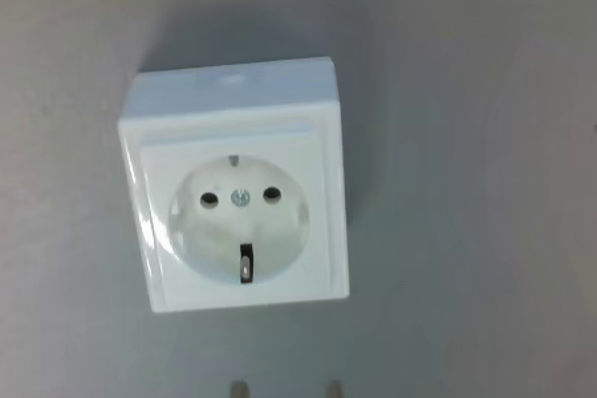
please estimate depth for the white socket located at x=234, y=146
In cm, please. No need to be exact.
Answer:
22 centimetres
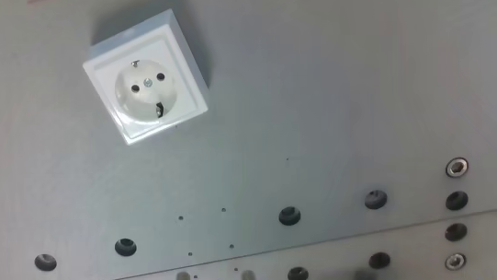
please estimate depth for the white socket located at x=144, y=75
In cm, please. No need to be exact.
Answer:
36 centimetres
